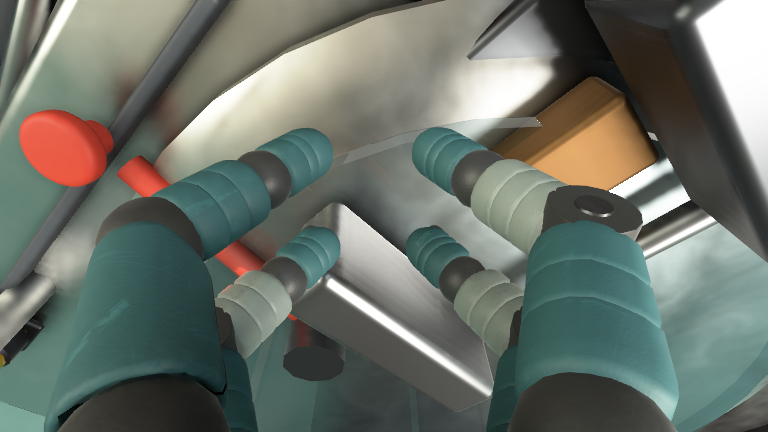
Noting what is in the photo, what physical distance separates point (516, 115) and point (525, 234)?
0.368 ft

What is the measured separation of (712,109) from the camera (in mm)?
105

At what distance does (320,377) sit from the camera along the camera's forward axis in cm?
22.6

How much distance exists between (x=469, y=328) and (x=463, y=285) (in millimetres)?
108

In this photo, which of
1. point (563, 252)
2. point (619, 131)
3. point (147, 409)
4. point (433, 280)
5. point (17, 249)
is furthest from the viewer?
point (17, 249)

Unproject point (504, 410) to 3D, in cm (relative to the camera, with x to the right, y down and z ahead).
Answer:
(2.6, 4.2, 8.2)

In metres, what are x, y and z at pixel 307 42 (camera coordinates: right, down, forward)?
(-0.035, -0.079, 0.172)

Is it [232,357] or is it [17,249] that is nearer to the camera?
[232,357]

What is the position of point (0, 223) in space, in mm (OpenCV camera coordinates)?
(-249, 5, 246)

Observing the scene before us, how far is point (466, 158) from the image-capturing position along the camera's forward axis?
0.10 meters

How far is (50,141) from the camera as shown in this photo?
17.1 cm

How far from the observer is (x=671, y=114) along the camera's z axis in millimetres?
128

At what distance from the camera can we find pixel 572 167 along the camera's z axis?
161 mm

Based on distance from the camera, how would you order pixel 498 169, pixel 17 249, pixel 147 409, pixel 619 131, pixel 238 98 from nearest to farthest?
pixel 147 409
pixel 498 169
pixel 619 131
pixel 238 98
pixel 17 249

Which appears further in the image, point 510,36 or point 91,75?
point 91,75

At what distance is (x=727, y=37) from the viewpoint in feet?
0.30

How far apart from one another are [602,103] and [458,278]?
0.313 ft

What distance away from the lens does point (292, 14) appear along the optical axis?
0.581 ft

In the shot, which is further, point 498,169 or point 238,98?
point 238,98

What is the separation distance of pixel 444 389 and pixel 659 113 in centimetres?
14.9

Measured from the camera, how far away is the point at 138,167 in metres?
0.20

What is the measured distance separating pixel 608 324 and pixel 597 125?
124 millimetres

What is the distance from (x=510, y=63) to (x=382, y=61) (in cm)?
5.6
